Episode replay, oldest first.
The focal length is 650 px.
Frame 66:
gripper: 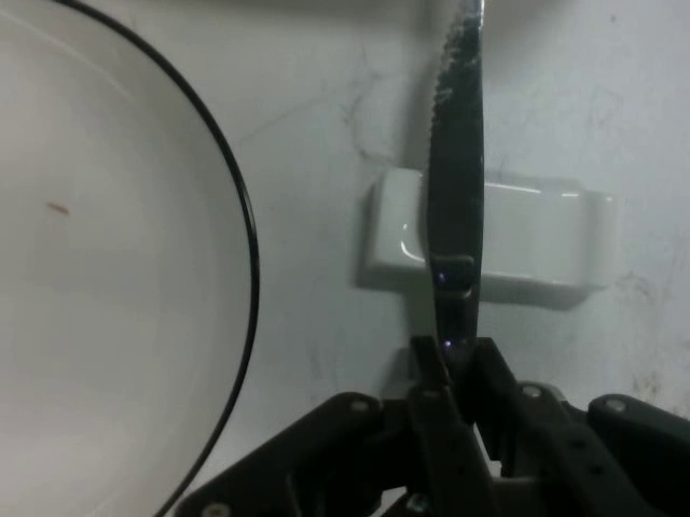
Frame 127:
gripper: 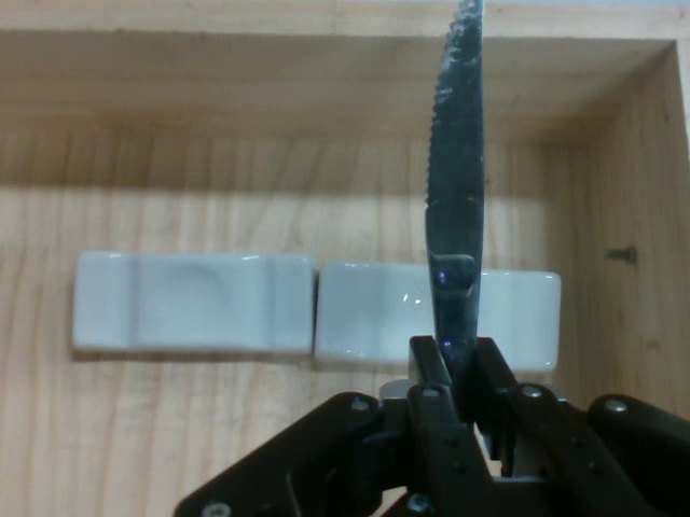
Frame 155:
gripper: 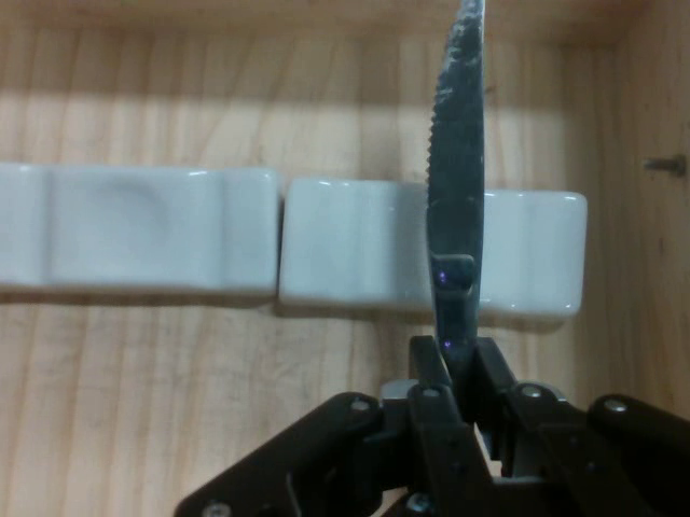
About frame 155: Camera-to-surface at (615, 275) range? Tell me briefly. Roughly 248 mm.
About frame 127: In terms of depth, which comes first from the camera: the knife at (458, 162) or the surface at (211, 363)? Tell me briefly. Pretty sure it's the knife at (458, 162).
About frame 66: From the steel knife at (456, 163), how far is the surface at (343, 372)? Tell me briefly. It's about 72 mm.
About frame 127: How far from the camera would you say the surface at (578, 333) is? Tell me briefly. 306 mm from the camera.
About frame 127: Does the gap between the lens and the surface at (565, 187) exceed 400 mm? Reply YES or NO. NO.
